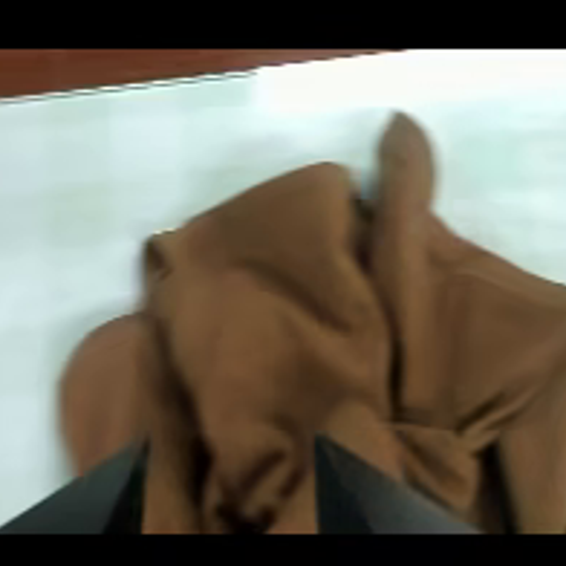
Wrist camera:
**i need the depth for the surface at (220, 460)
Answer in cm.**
About 33.4 centimetres from the camera.

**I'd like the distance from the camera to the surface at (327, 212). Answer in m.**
The depth is 0.363 metres.

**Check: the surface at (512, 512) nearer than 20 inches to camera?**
yes

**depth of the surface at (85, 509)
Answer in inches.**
Roughly 5.3 inches.

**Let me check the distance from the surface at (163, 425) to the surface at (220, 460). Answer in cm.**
approx 3.8 centimetres

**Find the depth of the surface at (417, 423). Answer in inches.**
Around 13.6 inches.

